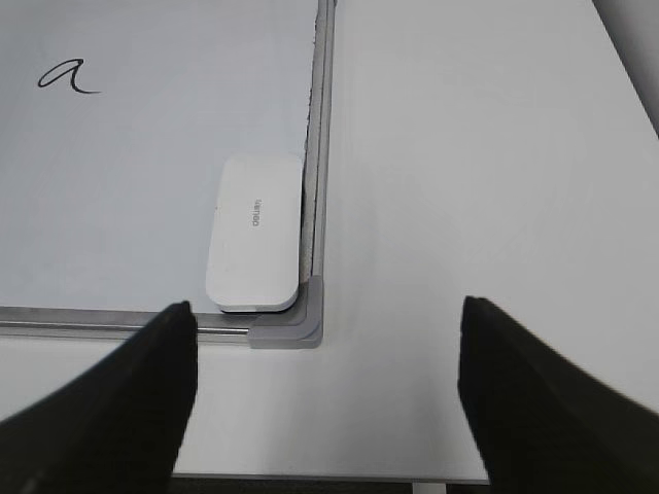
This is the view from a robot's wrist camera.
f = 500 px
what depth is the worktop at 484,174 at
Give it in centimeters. The z-distance from the camera to the worktop at 484,174 is 42.0 centimetres.
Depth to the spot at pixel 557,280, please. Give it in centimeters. As far as I can tell, the spot at pixel 557,280 is 36.4 centimetres from the camera.
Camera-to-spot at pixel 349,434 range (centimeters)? The spot at pixel 349,434 appears at a camera distance of 30.7 centimetres.
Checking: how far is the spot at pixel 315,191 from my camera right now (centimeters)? From the viewpoint of this photo, the spot at pixel 315,191 is 40.5 centimetres away.
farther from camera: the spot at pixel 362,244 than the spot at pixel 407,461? Yep
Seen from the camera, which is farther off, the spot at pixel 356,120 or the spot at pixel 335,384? Between the spot at pixel 356,120 and the spot at pixel 335,384, the one lying at greater depth is the spot at pixel 356,120.
